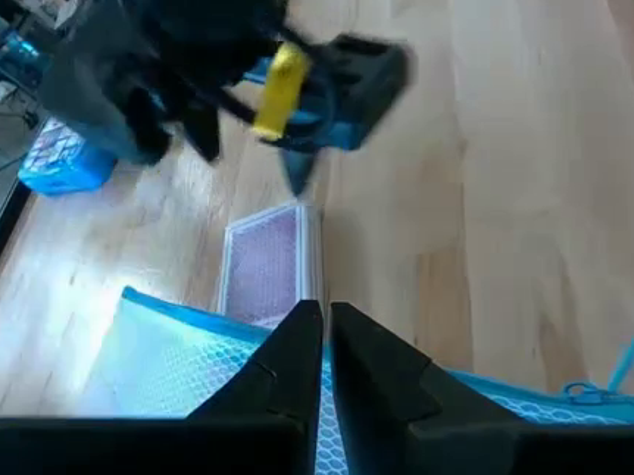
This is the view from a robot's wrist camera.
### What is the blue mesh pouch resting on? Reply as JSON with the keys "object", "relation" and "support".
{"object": "blue mesh pouch", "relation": "on", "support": "wooden table"}

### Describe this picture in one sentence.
A dark gripper is over a blue-edged mesh pouch on a light wooden surface, with a flat clear-edged box near it and a blurry dark robotic device at the top.

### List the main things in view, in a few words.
Black gripper fingers, blue mesh pouch, flat box, blue packet, blurry dark device, wooden surface

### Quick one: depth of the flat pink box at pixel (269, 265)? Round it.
Approximately 0.32 m.

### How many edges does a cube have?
12 edges

